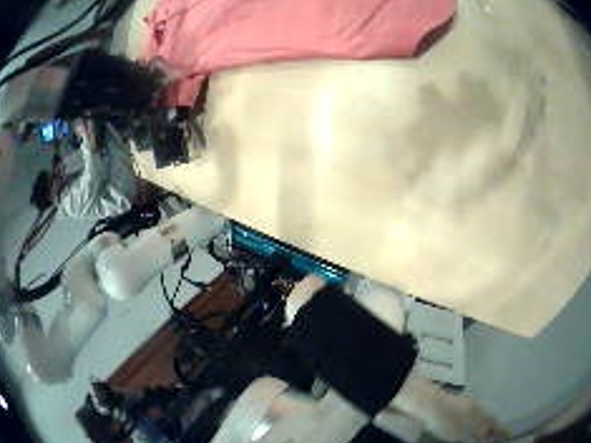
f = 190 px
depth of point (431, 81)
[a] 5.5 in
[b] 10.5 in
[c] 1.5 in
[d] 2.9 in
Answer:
a
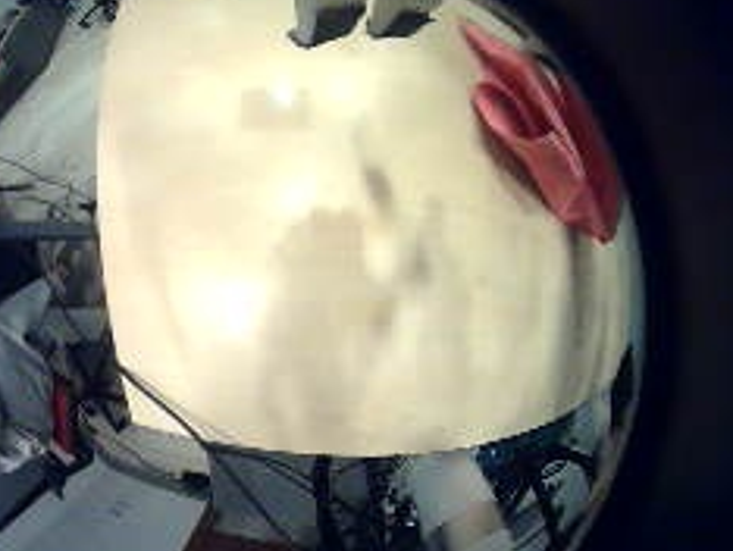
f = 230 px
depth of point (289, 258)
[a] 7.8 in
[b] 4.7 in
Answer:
a
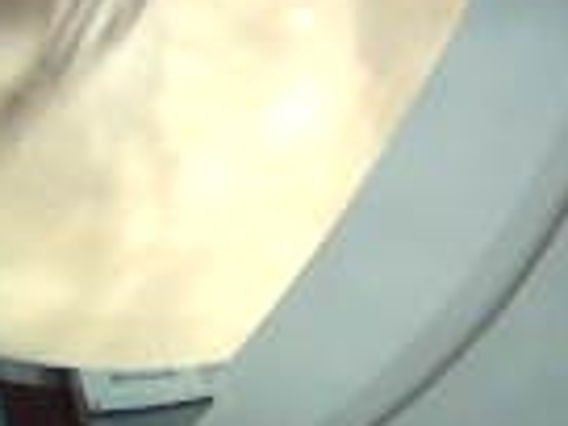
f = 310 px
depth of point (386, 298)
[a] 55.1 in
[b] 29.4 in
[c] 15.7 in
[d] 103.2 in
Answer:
b
